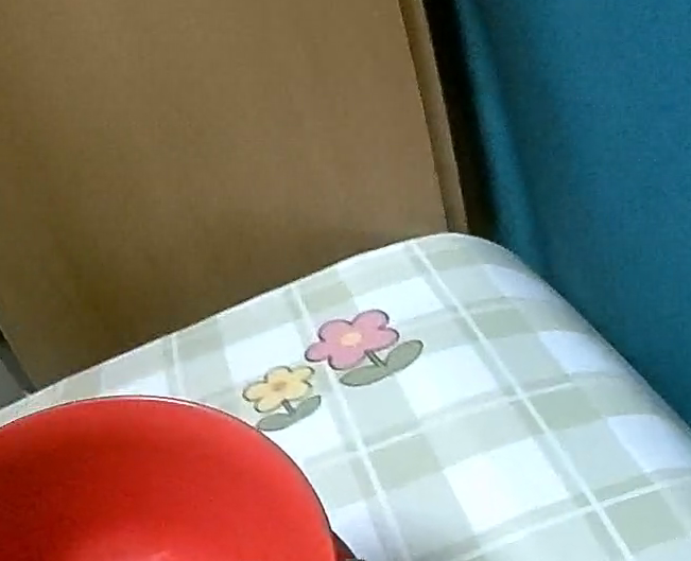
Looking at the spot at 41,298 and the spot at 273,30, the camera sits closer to the spot at 273,30.
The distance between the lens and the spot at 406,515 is 0.267 meters.
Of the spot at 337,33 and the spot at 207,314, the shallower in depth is the spot at 337,33.
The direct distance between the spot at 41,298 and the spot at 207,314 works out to 0.107 meters.
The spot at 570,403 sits 0.298 meters from the camera.
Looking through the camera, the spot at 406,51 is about 0.378 meters away.
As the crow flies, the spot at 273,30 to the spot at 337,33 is 0.031 meters.
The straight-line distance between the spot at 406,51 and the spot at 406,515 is 0.223 meters.
